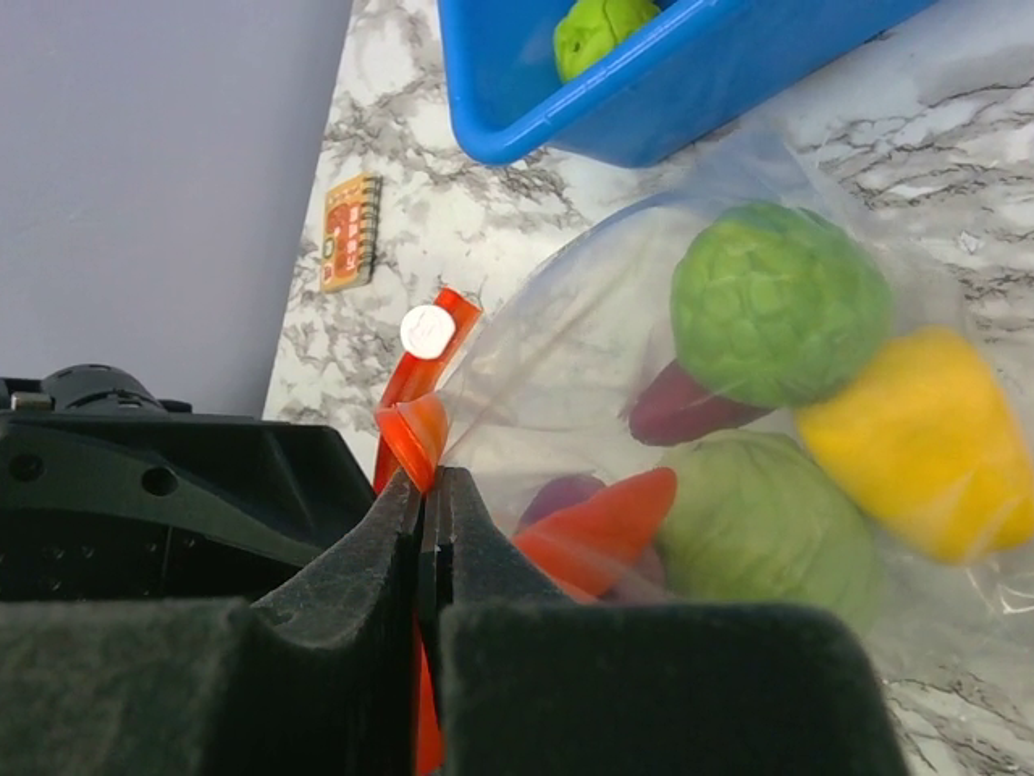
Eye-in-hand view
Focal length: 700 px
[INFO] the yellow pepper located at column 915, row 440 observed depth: 23.9 centimeters
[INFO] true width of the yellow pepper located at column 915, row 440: 5.9 centimeters
